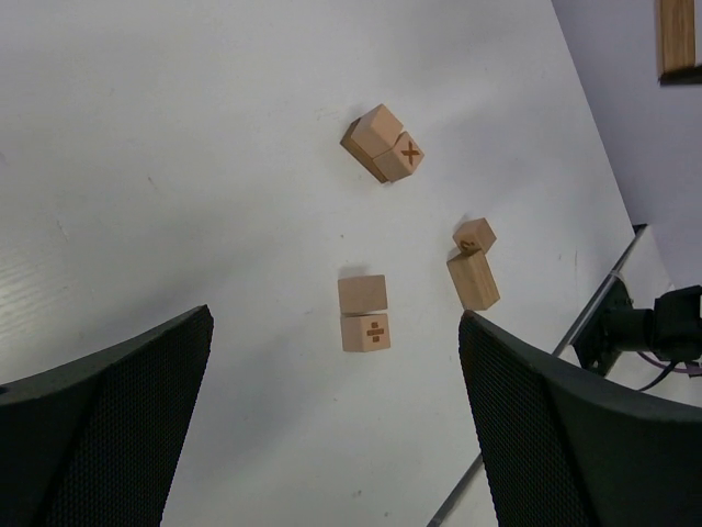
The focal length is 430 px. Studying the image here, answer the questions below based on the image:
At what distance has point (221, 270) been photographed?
321 mm

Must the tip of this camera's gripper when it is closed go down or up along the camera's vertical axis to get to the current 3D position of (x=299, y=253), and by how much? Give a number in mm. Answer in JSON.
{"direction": "up", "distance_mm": 29}

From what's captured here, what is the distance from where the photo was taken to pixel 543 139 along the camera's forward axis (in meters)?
0.626

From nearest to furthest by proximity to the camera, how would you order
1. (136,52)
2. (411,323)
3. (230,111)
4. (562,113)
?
(136,52), (230,111), (411,323), (562,113)

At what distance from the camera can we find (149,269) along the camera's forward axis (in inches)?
11.47

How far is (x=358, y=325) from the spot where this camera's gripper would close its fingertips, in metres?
0.213

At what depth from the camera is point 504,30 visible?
1.970 ft

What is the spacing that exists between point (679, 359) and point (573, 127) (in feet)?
1.236

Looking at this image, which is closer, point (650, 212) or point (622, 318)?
point (622, 318)

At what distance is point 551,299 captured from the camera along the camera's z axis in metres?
0.586

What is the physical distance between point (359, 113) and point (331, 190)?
0.090 m

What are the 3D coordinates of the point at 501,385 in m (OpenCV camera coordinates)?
(0.038, 0.030, 0.106)

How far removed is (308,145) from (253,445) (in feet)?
0.823

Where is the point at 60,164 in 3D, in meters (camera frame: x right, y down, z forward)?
(-0.182, -0.064, 0.268)

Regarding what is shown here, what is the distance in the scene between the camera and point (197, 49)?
1.085 ft

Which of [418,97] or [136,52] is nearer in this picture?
[136,52]

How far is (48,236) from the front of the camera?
10.23 inches

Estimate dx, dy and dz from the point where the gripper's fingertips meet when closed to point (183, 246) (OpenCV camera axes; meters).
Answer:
(-0.113, -0.032, 0.157)

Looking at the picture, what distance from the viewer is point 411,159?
39.2 centimetres

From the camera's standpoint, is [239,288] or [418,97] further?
[418,97]

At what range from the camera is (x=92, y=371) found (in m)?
0.089

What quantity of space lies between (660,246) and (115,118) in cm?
92.7

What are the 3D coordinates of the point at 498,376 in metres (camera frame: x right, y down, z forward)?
(0.038, 0.028, 0.109)

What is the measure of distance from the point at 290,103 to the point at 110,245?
0.191m

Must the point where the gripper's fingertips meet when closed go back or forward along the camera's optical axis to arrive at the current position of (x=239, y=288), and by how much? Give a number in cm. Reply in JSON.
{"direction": "forward", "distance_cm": 17.8}

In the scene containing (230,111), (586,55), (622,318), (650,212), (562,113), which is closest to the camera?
(230,111)

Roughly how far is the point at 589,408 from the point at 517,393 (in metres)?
0.029
